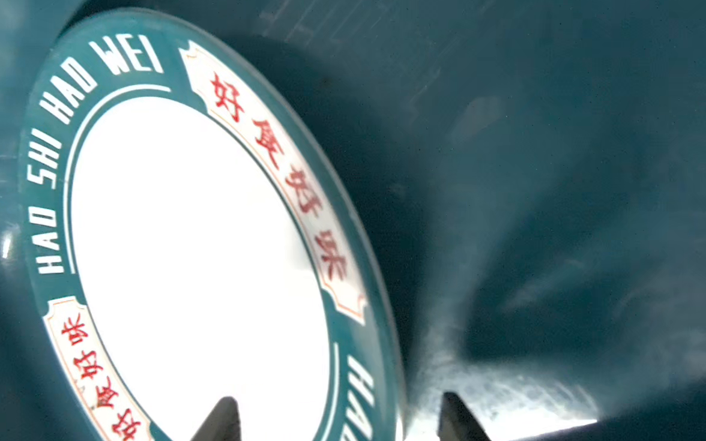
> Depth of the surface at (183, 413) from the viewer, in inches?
6.4
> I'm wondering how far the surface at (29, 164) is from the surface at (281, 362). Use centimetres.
13.2
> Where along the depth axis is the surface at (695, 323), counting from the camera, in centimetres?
8.3
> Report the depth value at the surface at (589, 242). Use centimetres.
8.8
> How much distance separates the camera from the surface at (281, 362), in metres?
0.129
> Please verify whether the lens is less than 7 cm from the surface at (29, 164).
nope
